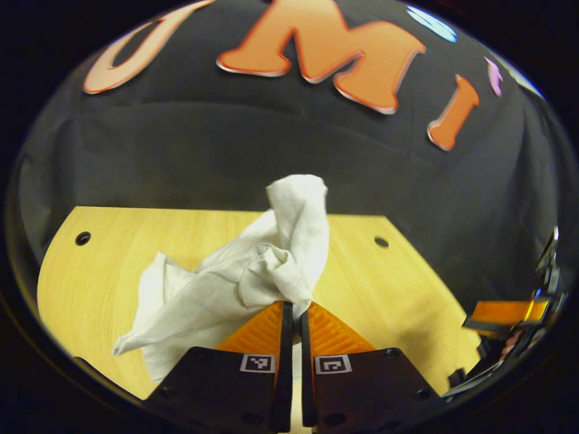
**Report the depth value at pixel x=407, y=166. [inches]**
22.0 in

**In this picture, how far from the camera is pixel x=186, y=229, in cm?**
44.1 cm

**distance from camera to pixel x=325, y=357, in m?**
0.062 m

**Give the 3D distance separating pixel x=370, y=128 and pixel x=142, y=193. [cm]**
63.5 cm

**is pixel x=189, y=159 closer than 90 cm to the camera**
Yes

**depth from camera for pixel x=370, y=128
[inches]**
17.1 in

